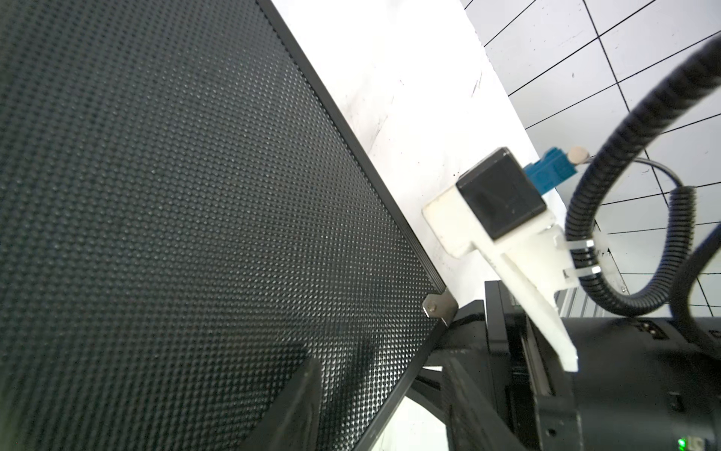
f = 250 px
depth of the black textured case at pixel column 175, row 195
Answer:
78 millimetres
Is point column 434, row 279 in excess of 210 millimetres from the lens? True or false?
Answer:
false
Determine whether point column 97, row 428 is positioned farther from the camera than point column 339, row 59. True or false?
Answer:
false
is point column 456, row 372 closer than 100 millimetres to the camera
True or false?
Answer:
true
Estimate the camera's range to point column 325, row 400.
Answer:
94 millimetres
